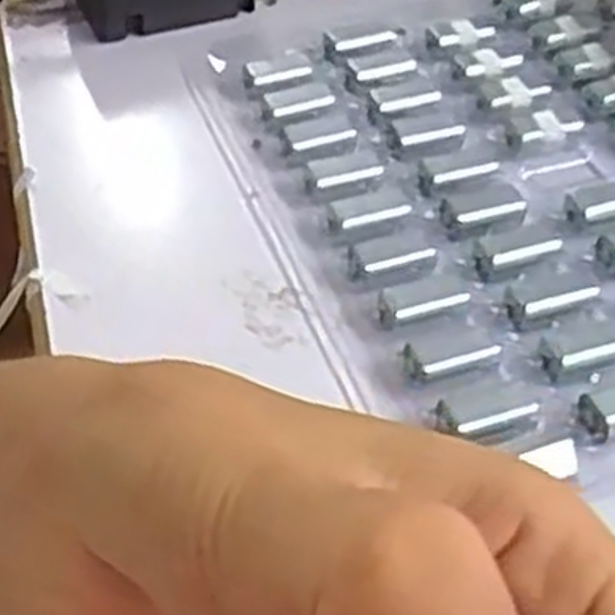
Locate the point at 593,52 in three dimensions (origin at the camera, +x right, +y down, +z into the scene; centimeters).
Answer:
(12.1, -10.8, 46.9)

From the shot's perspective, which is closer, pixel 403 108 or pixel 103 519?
pixel 103 519

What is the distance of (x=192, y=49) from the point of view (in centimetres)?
47.7

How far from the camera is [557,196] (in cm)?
41.3

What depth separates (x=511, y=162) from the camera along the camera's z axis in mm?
421

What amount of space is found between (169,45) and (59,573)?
0.35 metres

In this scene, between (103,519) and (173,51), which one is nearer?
(103,519)

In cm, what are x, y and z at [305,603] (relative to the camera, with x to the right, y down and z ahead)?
(0.0, 3.3, 12.4)

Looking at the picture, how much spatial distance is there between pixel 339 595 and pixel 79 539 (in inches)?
2.62

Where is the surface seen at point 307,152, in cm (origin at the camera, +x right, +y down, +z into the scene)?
(0.0, -5.9, 41.8)

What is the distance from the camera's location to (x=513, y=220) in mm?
400

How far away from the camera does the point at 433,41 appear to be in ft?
1.56

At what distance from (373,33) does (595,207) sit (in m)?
0.13

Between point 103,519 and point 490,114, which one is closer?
point 103,519

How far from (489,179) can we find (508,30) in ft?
0.37

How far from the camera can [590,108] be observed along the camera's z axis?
0.45m

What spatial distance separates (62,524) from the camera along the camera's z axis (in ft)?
0.57

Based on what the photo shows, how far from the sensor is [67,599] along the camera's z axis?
174 millimetres

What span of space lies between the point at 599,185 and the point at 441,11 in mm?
125

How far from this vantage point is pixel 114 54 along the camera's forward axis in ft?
1.57
